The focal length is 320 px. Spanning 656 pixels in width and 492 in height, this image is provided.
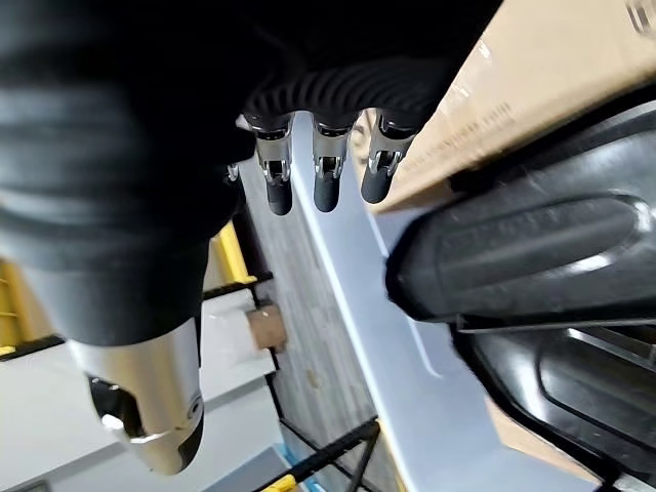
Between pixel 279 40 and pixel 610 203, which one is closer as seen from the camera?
pixel 279 40

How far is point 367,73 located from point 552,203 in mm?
268

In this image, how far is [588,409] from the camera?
0.892ft

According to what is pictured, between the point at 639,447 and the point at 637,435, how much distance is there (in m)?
0.011

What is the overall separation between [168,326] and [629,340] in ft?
1.072

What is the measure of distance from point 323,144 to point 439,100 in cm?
6.1

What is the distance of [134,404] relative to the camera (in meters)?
0.071

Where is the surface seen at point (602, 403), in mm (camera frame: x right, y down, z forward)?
(236, 116, 262)

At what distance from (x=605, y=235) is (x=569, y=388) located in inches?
5.41

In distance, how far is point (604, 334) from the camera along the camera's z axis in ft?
0.845

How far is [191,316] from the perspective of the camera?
0.070 m

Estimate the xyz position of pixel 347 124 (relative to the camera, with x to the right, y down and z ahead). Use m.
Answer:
(0.013, -0.051, 0.121)

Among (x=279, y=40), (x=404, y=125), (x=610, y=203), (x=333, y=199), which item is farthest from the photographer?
(x=610, y=203)

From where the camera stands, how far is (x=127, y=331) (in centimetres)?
6.2

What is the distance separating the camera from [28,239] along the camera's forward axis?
0.166 feet

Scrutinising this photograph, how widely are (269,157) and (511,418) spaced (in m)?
0.365

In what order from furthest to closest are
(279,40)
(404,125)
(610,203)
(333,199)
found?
(610,203)
(333,199)
(404,125)
(279,40)

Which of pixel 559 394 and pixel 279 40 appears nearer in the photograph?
pixel 279 40

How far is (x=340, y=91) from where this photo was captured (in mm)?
76

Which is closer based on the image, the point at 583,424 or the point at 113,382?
the point at 113,382

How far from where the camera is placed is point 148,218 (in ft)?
0.174

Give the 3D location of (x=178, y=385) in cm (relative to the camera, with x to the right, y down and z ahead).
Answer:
(-3.1, 2.9, 7.5)

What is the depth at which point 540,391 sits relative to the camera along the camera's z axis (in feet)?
0.997
